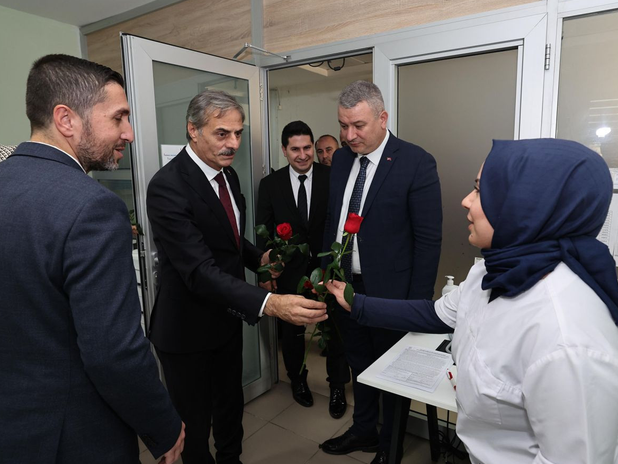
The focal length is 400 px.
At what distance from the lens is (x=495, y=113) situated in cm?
198

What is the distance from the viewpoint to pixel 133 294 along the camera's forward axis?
97 cm

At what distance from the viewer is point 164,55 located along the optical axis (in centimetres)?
208

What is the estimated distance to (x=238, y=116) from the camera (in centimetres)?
172

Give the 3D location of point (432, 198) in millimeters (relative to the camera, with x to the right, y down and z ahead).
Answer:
(564, -155, 1831)

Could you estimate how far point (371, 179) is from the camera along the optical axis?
6.26 ft

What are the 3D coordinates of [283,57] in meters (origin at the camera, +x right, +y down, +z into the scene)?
(-0.16, -1.09, 2.53)

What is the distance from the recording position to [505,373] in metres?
0.84

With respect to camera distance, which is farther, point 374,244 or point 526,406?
point 374,244

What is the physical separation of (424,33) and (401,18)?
0.17 meters

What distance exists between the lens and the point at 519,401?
0.82 meters

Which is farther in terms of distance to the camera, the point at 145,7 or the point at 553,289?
the point at 145,7

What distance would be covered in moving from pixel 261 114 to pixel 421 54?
1.10 meters

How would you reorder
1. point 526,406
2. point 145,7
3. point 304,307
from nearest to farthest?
point 526,406
point 304,307
point 145,7

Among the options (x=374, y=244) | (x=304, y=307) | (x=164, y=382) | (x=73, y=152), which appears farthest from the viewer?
(x=164, y=382)

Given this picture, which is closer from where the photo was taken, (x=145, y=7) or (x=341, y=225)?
(x=341, y=225)

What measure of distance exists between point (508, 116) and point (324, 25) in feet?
3.83

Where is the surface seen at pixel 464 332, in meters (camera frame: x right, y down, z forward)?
(0.39, 0.25, 1.00)

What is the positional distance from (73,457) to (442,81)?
2.15 meters

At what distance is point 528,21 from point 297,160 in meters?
1.42

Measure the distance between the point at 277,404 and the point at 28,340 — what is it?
2.04 metres

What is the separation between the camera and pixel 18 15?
3284 mm

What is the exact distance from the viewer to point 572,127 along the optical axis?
5.95ft
